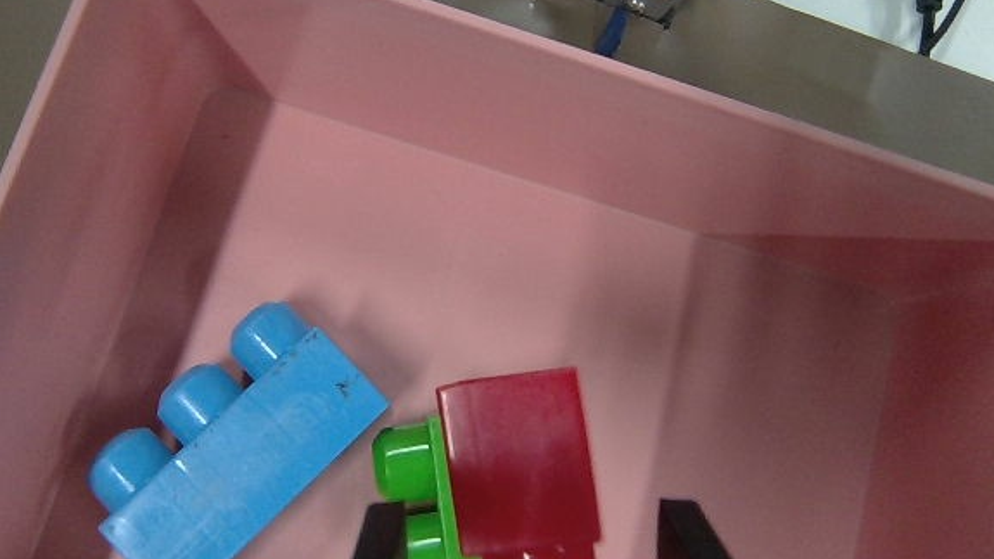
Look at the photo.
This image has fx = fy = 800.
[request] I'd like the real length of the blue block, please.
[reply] 9.4cm
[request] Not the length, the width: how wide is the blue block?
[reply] 5.7cm
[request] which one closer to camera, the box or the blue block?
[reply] the blue block
